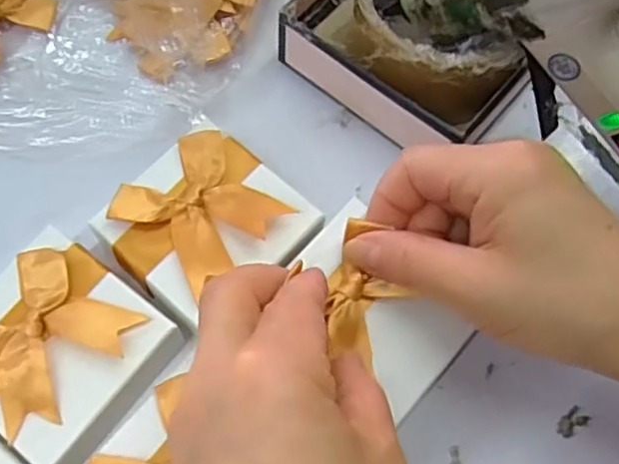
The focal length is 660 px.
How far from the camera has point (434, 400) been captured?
0.269m

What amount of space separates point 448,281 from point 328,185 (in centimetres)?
9.7

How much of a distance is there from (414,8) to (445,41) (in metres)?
0.020

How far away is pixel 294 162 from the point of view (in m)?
0.310

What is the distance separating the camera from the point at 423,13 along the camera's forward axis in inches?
11.40

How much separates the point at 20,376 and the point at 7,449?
0.025 metres

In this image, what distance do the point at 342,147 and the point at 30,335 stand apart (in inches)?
6.28

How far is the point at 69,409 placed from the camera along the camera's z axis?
0.237m

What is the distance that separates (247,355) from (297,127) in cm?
15.8

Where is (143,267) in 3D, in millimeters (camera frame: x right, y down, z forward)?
(-67, 14, 262)

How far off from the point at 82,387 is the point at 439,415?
13.8cm

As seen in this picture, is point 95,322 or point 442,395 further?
point 442,395

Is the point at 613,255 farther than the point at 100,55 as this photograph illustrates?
No

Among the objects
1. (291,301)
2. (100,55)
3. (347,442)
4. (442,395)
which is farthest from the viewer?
(100,55)

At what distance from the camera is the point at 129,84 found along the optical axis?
317 mm

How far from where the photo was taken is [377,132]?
31.0cm

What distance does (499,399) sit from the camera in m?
0.271

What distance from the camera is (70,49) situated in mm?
320

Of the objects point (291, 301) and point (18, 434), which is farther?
point (18, 434)

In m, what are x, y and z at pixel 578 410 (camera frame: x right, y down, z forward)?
(0.105, 0.070, 0.272)

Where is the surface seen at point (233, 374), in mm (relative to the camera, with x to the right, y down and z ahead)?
(-21, 38, 177)

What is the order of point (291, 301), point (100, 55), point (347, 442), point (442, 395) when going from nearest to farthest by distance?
point (347, 442) < point (291, 301) < point (442, 395) < point (100, 55)

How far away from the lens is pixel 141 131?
310 millimetres
